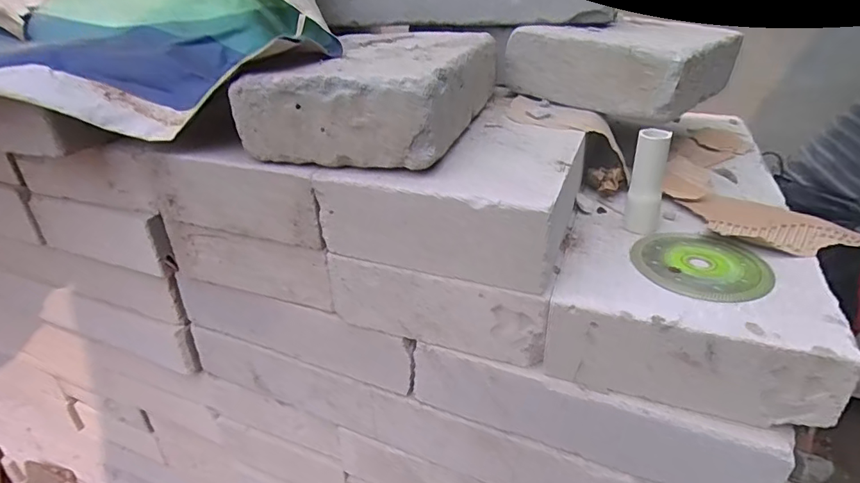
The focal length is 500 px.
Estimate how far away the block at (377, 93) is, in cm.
50.1
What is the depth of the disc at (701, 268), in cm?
41.7
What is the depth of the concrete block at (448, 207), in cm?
48.7
